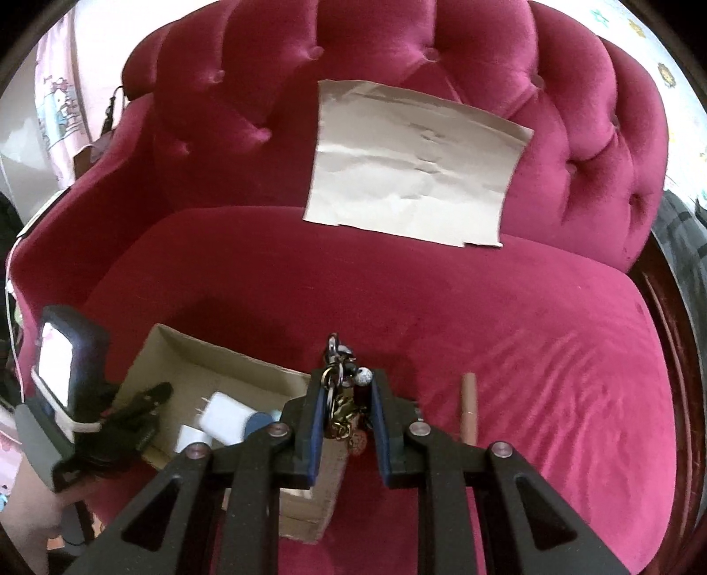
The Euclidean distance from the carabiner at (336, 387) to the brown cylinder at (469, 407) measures eighteen centimetres.
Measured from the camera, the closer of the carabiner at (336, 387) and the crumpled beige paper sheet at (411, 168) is the carabiner.
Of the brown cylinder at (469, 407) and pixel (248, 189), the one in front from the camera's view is the brown cylinder at (469, 407).
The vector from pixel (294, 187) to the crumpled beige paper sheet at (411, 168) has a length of twenty-one centimetres.
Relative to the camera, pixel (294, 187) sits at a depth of forty-four centimetres.
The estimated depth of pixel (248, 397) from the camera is twenty-five centimetres.
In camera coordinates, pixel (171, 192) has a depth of forty-nine centimetres.
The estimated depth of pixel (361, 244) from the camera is thirty-eight centimetres.
